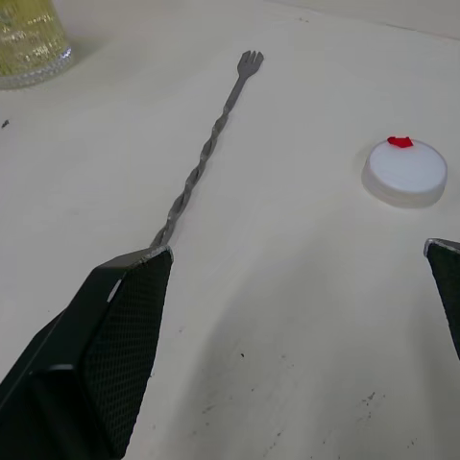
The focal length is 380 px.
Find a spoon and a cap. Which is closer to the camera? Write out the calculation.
Spoon: pixel (204, 161), depth ≈ 19.4 cm
Cap: pixel (404, 172), depth ≈ 17.3 cm
Comparison: 17.3 < 19.4
Answer: cap
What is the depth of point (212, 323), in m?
0.139
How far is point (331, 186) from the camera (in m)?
0.181
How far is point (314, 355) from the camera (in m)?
0.130
